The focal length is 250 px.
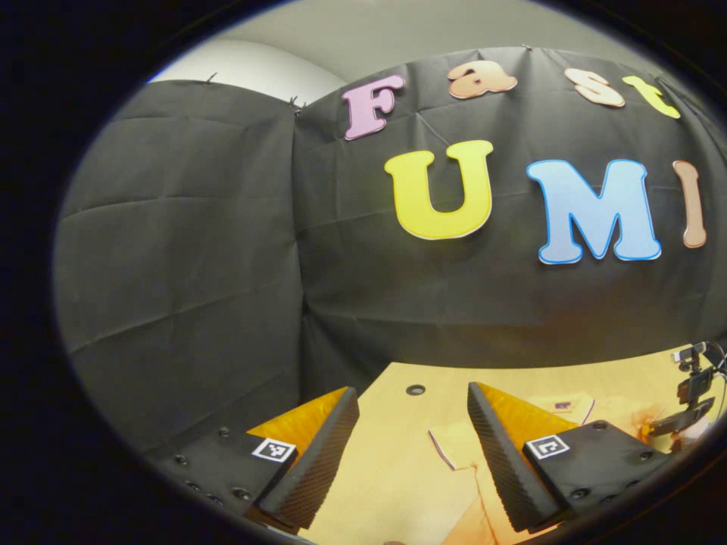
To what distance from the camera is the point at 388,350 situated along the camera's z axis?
2.890ft

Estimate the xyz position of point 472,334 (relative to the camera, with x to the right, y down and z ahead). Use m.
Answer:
(0.340, 0.226, 0.692)

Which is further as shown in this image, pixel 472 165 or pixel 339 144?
pixel 339 144

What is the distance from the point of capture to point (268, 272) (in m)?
0.986

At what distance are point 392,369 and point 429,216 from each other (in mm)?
624

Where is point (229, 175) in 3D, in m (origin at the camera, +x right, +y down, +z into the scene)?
(-0.581, -0.449, 0.825)

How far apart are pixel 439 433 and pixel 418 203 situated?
2.540ft

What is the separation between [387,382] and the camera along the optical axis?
2.418 ft

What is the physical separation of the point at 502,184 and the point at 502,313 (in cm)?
45.5

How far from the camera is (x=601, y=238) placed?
16.60 inches

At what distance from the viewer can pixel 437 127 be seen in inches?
28.00

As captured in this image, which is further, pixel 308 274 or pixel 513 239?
pixel 308 274

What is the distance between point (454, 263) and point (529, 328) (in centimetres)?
33.6

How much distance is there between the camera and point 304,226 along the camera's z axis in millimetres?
1072

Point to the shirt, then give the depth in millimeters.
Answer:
[460, 447], 368 millimeters

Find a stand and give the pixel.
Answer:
(692,393)

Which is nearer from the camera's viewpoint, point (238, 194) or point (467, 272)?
point (467, 272)

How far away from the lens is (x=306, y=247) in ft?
3.522

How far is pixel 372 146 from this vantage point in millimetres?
877
